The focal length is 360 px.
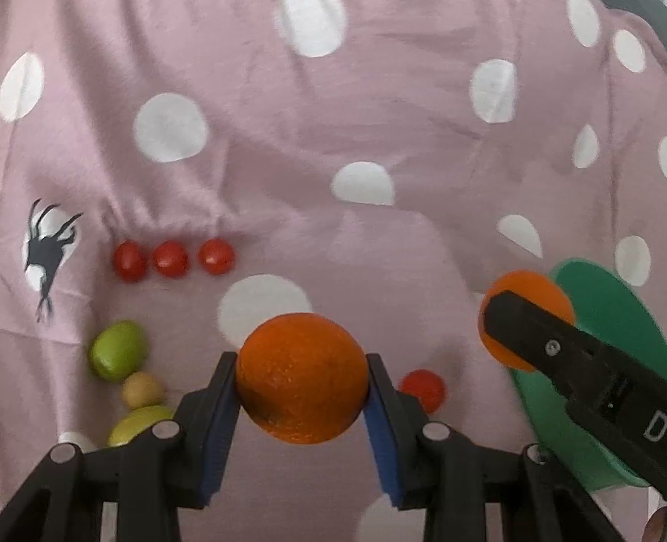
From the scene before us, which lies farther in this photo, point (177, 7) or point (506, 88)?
point (506, 88)

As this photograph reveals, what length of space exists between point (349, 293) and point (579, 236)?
342mm

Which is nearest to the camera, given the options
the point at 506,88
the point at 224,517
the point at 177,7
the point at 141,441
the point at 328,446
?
the point at 141,441

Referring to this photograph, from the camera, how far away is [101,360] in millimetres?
173

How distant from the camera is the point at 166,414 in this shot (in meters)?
0.17

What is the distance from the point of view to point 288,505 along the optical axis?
0.17 meters

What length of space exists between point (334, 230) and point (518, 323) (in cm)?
20.4

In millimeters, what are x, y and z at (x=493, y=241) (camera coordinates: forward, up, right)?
(357, 32, 173)

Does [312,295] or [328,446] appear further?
[312,295]

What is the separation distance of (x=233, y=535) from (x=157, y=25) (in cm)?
38.3

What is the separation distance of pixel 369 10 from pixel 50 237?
0.31 m

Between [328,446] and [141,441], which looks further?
[328,446]

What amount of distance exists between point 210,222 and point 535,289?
0.741 feet

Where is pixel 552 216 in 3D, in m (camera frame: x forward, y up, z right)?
(0.397, 0.071, 0.287)

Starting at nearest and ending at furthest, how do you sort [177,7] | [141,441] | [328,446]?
[141,441]
[328,446]
[177,7]

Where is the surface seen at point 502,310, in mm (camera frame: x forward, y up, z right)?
(117, -14, 61)

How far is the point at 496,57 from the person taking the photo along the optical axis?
0.910 ft

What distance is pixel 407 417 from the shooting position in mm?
83

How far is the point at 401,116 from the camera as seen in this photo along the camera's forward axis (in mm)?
314

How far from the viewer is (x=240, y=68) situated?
0.27m

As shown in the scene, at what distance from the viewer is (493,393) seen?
21.9 cm

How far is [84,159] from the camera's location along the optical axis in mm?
229

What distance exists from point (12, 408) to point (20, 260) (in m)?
0.12
